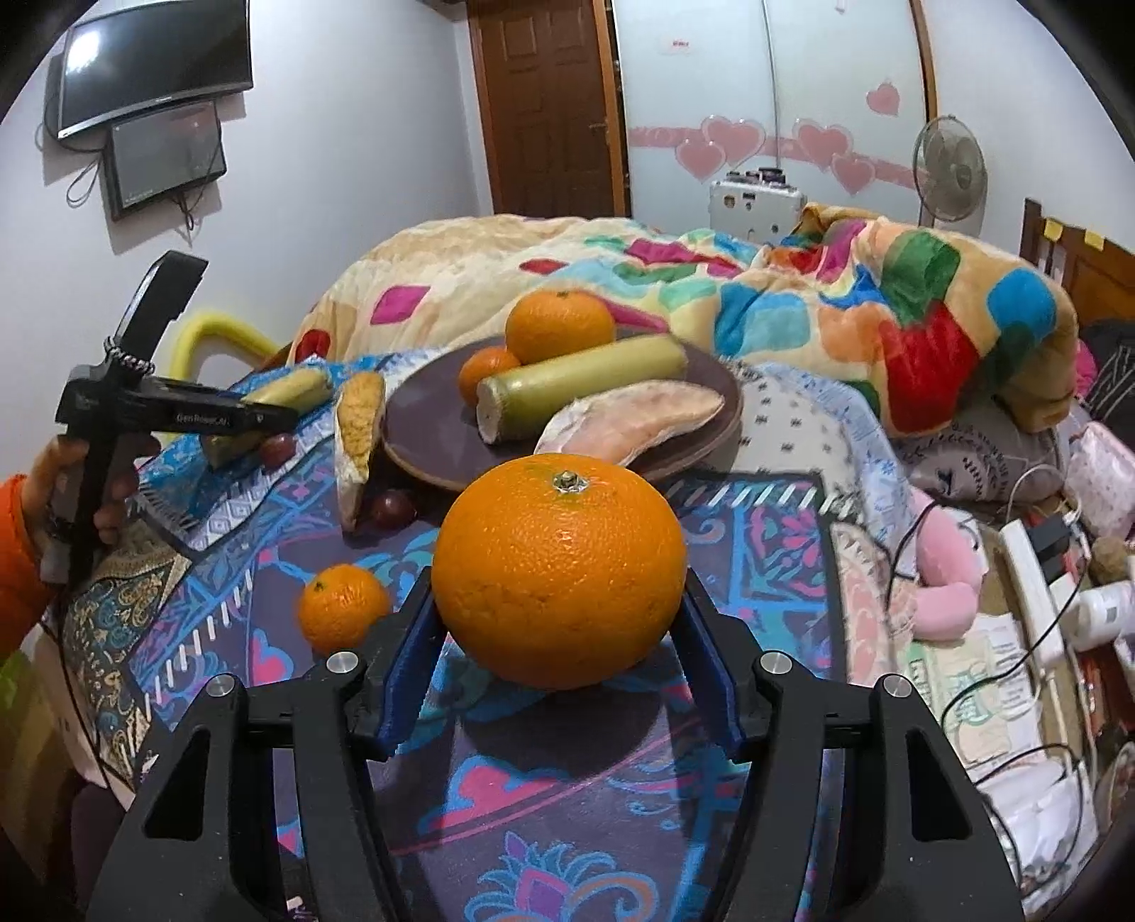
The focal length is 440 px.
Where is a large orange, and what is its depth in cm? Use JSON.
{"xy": [557, 555], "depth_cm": 8.2}
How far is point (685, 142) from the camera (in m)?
1.47
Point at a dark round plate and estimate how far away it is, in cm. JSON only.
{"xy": [431, 437], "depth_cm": 22.3}
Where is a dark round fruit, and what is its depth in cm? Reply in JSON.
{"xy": [391, 510], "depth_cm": 17.9}
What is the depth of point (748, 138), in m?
1.35
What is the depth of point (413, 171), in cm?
180.0
